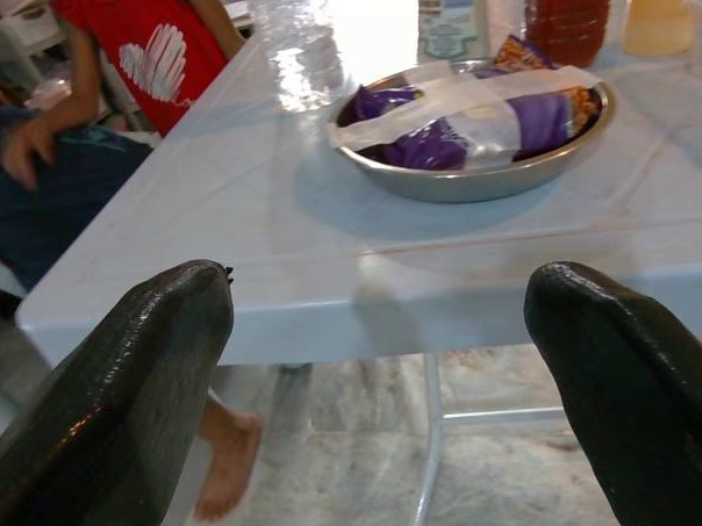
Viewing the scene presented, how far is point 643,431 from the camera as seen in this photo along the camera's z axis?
0.07 metres

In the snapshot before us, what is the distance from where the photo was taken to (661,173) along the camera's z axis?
245mm

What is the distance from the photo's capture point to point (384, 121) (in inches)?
11.26

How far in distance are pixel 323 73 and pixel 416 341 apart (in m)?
0.28

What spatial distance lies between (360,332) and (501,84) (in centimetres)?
17.7

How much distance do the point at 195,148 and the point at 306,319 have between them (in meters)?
0.25

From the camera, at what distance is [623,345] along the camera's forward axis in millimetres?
69

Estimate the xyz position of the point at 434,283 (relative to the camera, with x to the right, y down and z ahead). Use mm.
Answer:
(38, 9, 216)

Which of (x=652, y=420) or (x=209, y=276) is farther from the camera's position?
(x=209, y=276)

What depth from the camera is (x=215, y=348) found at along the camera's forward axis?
0.10m

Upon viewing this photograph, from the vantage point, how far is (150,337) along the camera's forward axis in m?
0.07

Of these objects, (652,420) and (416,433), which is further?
(416,433)

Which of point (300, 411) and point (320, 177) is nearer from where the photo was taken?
point (320, 177)

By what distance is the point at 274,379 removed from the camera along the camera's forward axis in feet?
3.64

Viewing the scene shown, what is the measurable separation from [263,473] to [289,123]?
0.78 meters

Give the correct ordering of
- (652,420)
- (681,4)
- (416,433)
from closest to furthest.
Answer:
(652,420) < (681,4) < (416,433)

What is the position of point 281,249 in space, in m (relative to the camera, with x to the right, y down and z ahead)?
(-0.038, -0.008, 0.260)

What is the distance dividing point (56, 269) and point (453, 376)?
0.87m

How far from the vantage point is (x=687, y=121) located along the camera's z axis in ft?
0.91

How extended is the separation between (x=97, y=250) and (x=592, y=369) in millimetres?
302

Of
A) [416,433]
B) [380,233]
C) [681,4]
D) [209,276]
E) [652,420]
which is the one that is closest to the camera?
[652,420]

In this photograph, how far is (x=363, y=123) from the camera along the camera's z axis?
292 millimetres

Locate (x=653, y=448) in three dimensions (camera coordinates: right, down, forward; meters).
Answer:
(0.041, 0.025, 0.065)
